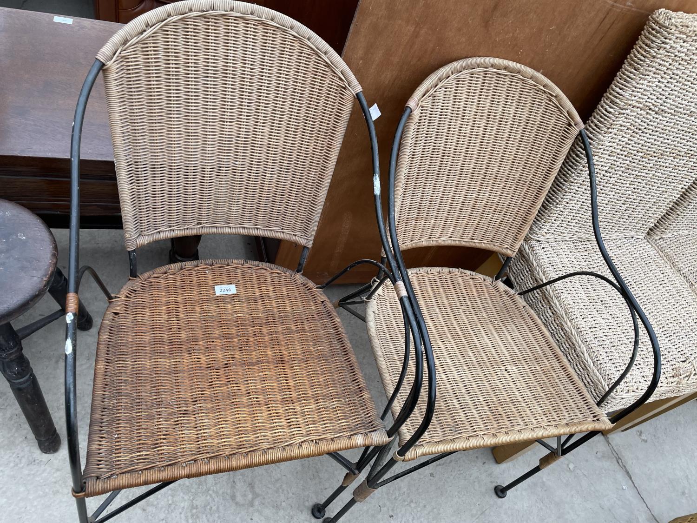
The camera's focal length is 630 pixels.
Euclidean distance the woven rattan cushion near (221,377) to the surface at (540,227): 32 inches
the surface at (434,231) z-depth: 52 inches
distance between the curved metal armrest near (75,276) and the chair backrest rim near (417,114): 25 inches
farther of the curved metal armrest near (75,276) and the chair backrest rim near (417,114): the chair backrest rim
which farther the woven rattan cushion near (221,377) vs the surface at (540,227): the surface at (540,227)
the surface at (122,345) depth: 42 inches
